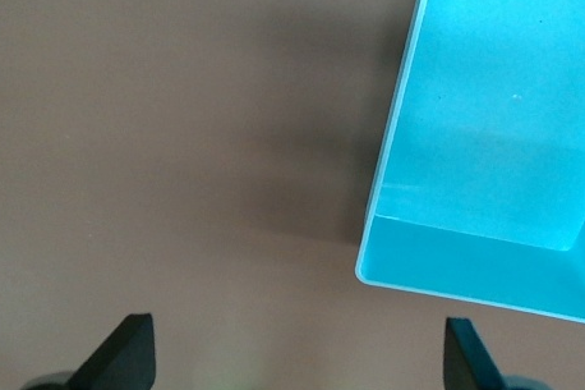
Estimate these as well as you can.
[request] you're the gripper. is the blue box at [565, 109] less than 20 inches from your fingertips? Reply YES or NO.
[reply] YES
